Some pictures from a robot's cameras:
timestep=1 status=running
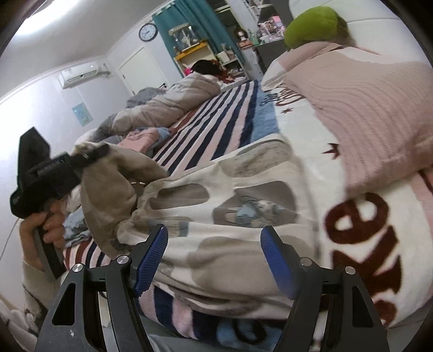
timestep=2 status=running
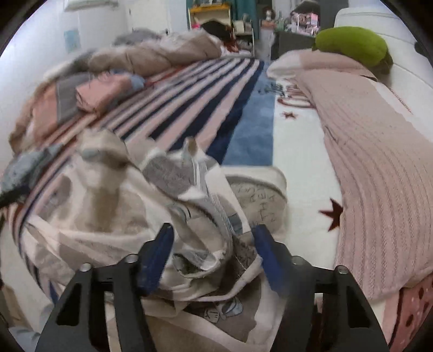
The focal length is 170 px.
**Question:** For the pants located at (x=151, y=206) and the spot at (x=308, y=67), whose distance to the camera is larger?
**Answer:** the spot at (x=308, y=67)

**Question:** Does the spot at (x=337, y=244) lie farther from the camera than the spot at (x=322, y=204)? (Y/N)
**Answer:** N

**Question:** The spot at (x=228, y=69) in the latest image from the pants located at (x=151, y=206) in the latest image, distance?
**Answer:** 81.0 cm

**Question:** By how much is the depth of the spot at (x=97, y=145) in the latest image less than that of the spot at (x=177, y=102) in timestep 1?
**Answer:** 83.0 cm

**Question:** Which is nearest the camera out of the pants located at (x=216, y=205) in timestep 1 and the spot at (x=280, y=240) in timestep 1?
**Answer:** the spot at (x=280, y=240) in timestep 1

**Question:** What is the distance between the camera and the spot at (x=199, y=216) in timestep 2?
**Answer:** 11.6 cm

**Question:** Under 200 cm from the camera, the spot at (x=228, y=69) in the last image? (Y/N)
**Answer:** Y

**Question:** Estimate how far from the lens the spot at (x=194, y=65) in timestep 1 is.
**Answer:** 173.3 cm

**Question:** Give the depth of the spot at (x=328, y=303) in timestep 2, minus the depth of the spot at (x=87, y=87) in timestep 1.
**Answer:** -199.0 cm

